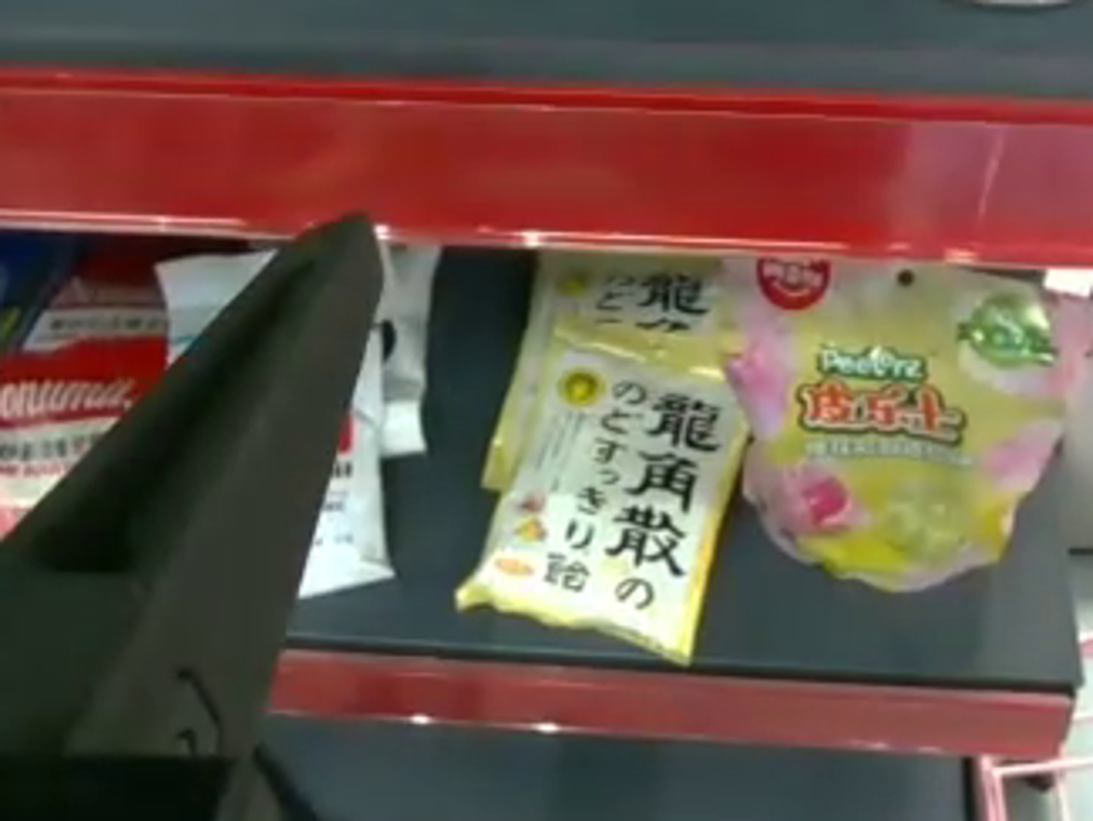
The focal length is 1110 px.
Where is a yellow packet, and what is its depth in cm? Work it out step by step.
Position in the image: (607, 519)
Edge pixels: (573, 629), (640, 361)
Span in pixels = sqrt((640 - 573)**2 + (629 - 361)**2) = 276 px
True span ~ 15.7 cm
Distance = focal length * true span / span in pixels = 1110 * 15.7 / 276 = 63.1 cm
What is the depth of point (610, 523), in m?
0.606
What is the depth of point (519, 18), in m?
0.262
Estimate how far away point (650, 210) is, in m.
0.262
